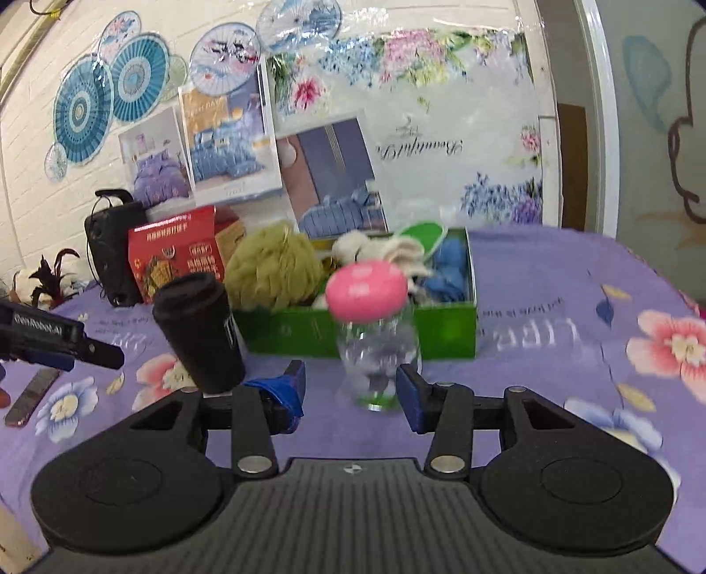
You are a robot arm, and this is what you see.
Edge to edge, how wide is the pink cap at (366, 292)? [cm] 6.3 centimeters
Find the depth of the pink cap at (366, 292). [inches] 9.3 inches
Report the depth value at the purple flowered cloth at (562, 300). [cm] 35.9 centimeters
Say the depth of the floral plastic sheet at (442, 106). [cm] 48.0 centimeters
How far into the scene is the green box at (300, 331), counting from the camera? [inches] 14.1 inches
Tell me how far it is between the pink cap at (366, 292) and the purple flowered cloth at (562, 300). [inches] 11.2 inches
